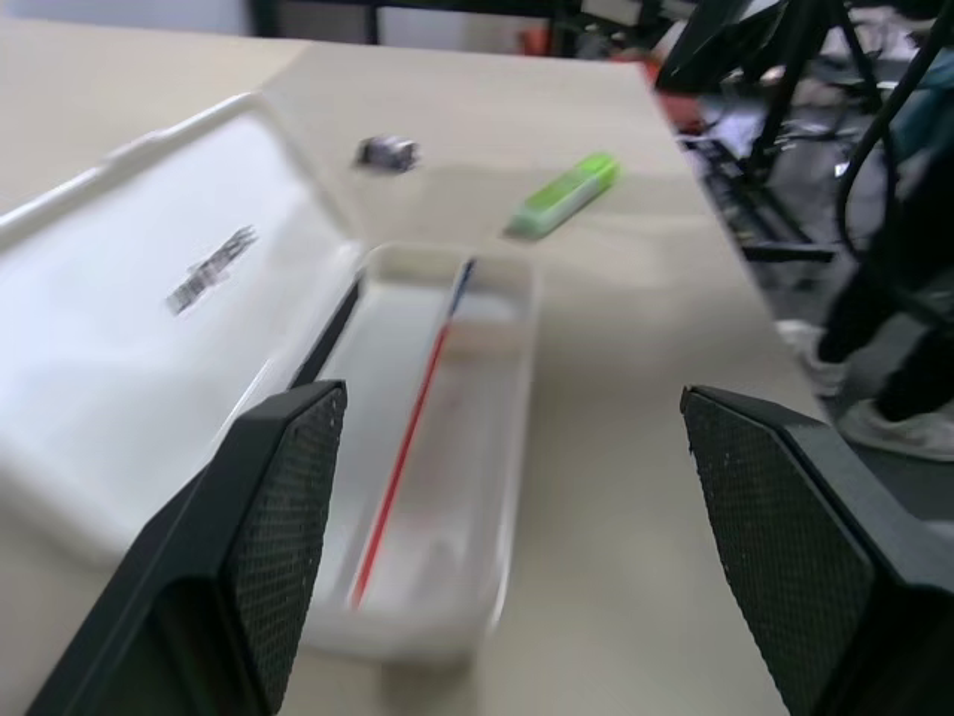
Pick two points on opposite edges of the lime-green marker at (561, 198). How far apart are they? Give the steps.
True size: about 2.5 cm
Endpoints: (550, 183), (574, 214)
Size in pixels = sqrt((574 - 550)^2 + (214 - 183)^2) = 39 px
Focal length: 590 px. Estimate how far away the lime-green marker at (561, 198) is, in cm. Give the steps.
Distance from the camera = focal length * true size / size in pixels = 590 * 2.5 / 39 = 37.8 cm
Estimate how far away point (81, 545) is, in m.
0.138
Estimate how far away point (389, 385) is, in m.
0.237
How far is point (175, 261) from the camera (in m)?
0.192
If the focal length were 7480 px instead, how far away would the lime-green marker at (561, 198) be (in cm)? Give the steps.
Distance from the camera = focal length * true size / size in pixels = 7480 * 2.5 / 39 = 479.5 cm
